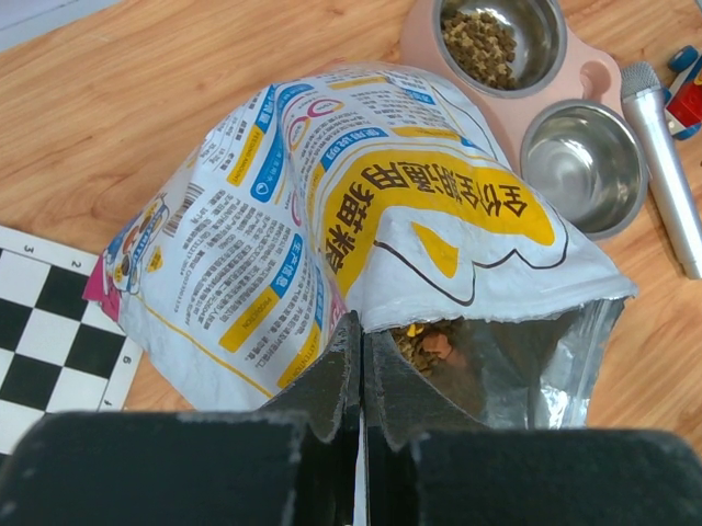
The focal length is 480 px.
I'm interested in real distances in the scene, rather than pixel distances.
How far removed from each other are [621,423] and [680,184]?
0.830 feet

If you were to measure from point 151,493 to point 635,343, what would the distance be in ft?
1.815

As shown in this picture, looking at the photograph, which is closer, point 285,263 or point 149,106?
point 285,263

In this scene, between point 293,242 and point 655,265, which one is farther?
point 655,265

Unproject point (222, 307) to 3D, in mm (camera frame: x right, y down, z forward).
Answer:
(-69, 24, 255)

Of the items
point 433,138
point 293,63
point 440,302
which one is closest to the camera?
point 440,302

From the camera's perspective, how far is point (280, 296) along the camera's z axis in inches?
9.54

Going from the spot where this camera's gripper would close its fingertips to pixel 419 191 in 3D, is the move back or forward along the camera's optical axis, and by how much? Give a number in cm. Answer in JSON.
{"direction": "forward", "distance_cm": 3.1}

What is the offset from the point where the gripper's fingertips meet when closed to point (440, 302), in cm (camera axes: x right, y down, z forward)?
(2.5, -0.6, 0.3)

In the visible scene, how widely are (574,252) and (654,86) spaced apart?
352 mm

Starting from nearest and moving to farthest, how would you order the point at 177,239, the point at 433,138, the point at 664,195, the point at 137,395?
the point at 433,138
the point at 177,239
the point at 137,395
the point at 664,195

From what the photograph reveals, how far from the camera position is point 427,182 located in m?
0.186

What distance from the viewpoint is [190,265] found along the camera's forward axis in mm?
266

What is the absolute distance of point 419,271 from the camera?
0.156 m

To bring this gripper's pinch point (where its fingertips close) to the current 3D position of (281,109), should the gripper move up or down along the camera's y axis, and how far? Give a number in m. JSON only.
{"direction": "up", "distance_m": 0.105}

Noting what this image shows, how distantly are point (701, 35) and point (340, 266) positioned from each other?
615mm

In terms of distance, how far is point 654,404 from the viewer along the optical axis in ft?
1.575

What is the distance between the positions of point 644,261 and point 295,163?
17.16 inches

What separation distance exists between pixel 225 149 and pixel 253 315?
0.102 meters

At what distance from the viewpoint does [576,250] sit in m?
0.225

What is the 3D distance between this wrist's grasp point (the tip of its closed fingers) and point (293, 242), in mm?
105

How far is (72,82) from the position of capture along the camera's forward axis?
0.410 meters

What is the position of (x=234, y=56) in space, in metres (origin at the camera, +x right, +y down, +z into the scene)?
(-0.107, -0.189, 0.437)

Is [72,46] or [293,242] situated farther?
[72,46]

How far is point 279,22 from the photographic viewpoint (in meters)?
0.448

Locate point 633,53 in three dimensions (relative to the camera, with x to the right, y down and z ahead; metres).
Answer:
(0.316, -0.235, 0.517)

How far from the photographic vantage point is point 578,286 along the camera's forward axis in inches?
8.14
